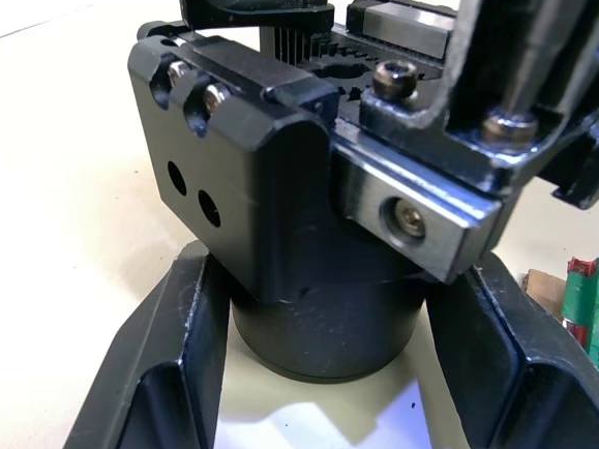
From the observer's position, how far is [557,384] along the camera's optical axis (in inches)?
2.28

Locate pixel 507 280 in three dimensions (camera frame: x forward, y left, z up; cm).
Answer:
(7.0, -3.5, -1.0)

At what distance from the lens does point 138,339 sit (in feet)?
0.202

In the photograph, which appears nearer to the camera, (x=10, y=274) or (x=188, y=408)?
(x=188, y=408)

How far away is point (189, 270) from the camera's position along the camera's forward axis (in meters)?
0.072

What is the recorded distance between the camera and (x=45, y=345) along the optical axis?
0.307ft

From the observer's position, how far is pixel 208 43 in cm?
6.8

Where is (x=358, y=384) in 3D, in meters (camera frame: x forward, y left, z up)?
(0.091, -0.013, -0.036)

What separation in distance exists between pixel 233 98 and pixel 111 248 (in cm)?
7.6

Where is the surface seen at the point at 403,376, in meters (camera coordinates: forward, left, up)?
(0.093, -0.024, -0.034)

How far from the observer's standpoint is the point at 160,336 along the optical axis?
61mm

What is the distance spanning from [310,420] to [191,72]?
0.238 feet

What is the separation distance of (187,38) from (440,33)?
0.141ft

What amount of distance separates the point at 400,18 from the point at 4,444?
11.0 cm

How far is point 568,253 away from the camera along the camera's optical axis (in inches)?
4.59

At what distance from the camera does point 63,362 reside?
3.58 inches

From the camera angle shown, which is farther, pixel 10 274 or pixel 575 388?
pixel 10 274

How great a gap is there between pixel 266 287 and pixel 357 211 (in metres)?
0.018

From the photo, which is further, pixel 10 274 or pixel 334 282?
pixel 10 274

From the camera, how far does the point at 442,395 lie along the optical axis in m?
0.090

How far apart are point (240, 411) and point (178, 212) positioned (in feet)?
0.150
